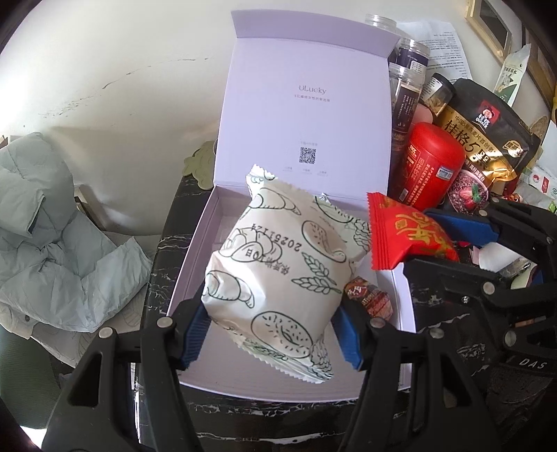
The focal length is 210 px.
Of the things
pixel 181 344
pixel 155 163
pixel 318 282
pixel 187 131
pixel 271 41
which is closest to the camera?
pixel 181 344

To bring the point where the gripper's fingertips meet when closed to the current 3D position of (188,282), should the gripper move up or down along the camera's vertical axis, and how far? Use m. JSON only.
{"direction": "down", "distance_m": 0.024}

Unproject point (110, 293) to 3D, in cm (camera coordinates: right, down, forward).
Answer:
(-41.2, 18.0, 40.7)

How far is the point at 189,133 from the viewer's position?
1.387 ft

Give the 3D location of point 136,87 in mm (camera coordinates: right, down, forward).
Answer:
(-286, -287, 318)

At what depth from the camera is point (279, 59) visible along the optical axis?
0.737ft

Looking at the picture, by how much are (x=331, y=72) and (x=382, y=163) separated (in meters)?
0.140

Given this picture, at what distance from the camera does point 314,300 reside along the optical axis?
0.083 m

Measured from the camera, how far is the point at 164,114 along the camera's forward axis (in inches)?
14.92

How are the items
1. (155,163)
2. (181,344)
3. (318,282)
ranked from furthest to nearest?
(155,163) > (318,282) > (181,344)

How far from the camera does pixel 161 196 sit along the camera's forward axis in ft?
1.817

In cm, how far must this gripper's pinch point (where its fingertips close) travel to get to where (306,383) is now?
13.1

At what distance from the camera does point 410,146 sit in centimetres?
26.4

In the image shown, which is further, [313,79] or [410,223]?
[313,79]

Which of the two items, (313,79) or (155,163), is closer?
(313,79)

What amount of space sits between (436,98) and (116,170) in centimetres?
77.7

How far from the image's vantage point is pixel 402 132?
0.864 feet

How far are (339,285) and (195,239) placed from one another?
0.164 metres

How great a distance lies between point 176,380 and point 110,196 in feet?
2.276

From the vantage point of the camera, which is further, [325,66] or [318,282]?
[325,66]

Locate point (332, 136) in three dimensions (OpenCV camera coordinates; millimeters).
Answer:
(74, -107, 241)

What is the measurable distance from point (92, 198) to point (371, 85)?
2.637 feet

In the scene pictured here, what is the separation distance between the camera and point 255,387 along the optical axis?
159mm

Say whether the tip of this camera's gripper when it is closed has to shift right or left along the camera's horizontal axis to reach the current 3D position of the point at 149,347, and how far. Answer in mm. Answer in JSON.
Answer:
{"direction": "left", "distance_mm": 43}

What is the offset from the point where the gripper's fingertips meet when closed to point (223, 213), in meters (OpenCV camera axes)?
(-0.067, -0.048, 0.162)

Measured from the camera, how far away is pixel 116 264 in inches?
17.90

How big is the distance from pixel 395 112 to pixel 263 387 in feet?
1.247
